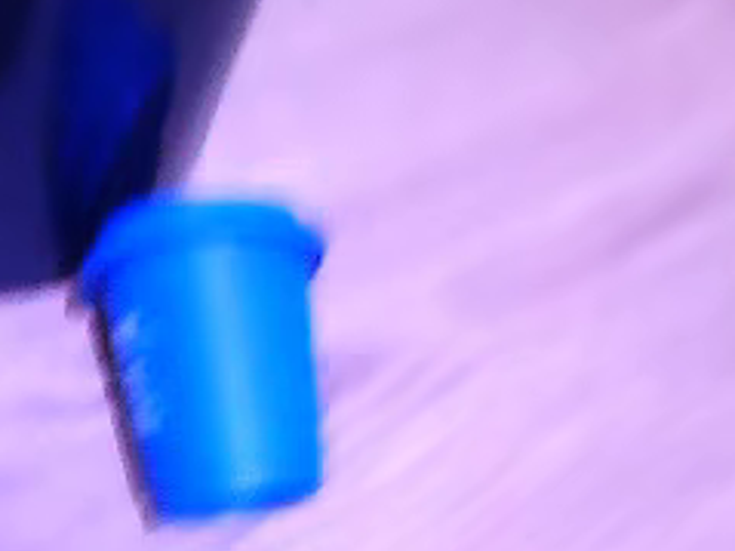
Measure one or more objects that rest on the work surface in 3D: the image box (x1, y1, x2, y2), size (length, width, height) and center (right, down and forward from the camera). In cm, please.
- blue plastic cup: [77, 200, 323, 520], [3.9, 3.2, 3.5], [-2.4, 1.6, 19.7] cm

